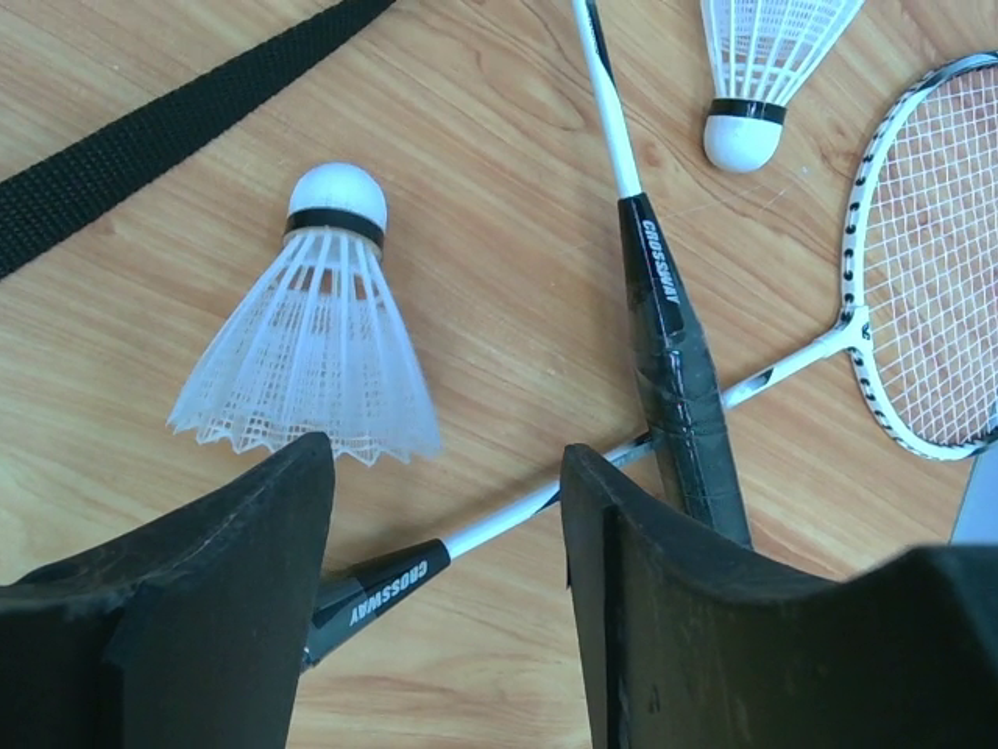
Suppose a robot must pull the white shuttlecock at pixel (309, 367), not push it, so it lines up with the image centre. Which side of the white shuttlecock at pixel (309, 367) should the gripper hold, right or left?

Right

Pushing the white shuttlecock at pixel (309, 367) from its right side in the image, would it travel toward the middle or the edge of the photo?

The edge

